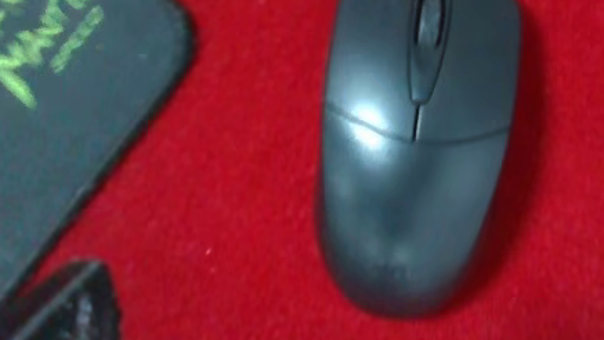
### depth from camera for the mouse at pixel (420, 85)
In this image, the depth of the mouse at pixel (420, 85) is roughly 24.3 centimeters.

